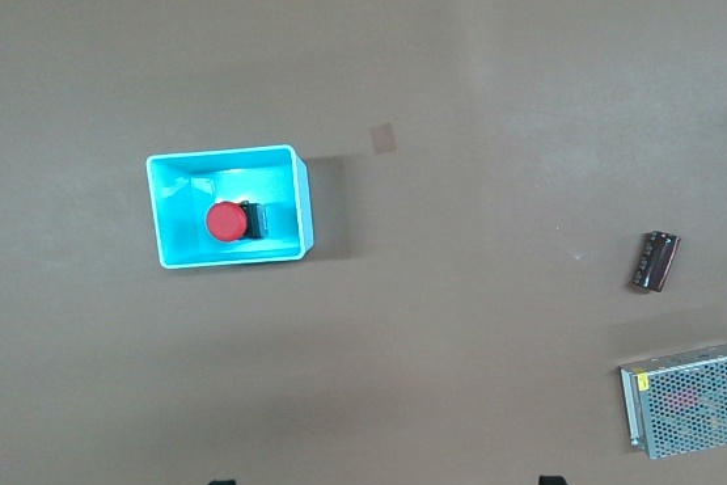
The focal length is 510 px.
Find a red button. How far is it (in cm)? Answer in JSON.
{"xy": [225, 216], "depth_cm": 48.5}
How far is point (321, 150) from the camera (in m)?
0.548
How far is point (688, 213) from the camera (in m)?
0.548
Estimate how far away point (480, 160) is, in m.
0.546
